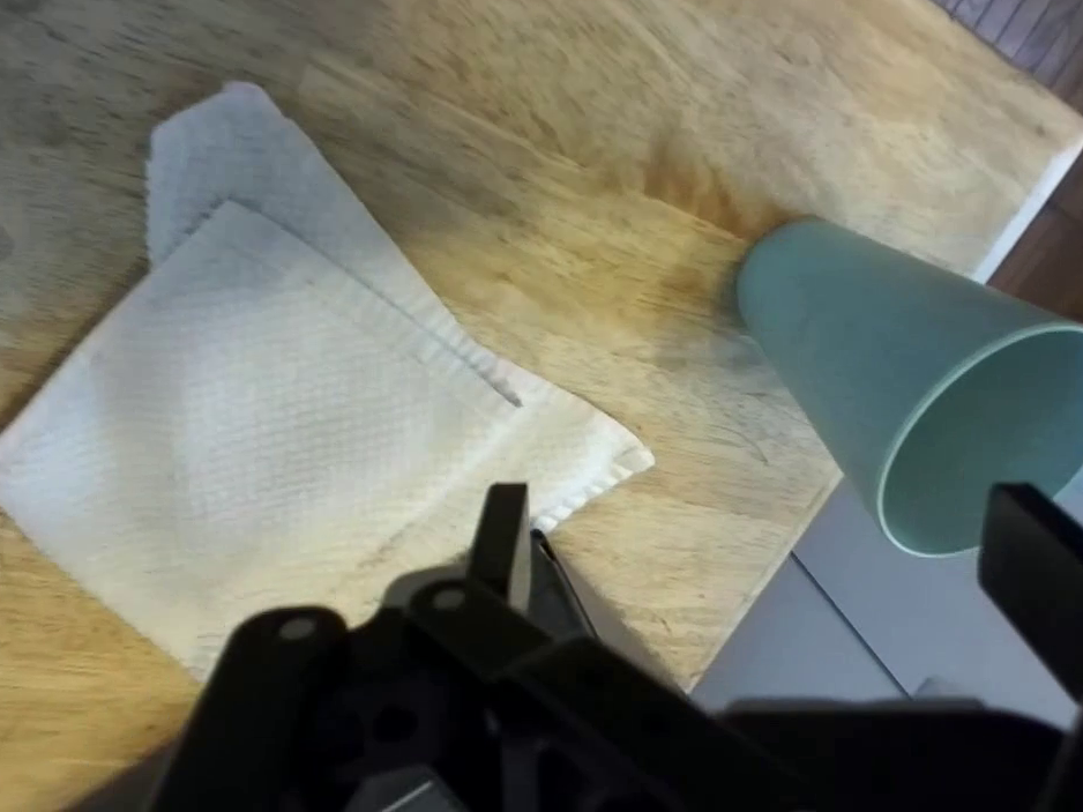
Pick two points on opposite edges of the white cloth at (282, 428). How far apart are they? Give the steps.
True size: about 17.9 cm
Endpoints: (115, 609), (420, 279)
Size in the image = sqrt((420 - 115)^2 + (609 - 279)^2) = 449 px
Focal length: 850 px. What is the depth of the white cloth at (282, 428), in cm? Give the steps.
Depth = focal length * true size / size in the image = 850 * 17.9 / 449 = 33.9 cm
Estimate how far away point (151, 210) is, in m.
0.27
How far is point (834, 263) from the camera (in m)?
0.31
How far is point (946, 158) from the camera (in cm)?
36.5
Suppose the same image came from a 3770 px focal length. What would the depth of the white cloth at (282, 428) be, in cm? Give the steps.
Depth = focal length * true size / size in the image = 3770 * 17.9 / 449 = 150.3 cm
